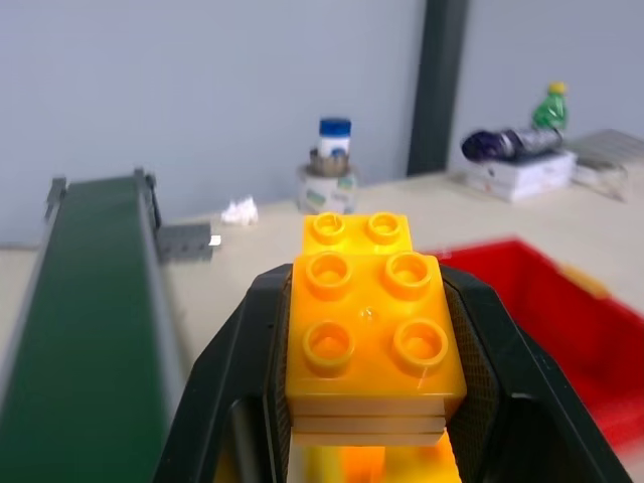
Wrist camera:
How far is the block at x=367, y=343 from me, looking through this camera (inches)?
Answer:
3.0
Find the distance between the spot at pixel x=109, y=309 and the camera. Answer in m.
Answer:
0.263
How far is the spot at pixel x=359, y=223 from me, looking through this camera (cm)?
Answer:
10.6
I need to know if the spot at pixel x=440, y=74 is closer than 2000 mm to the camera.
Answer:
Yes
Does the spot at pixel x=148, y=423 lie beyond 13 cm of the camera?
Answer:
Yes
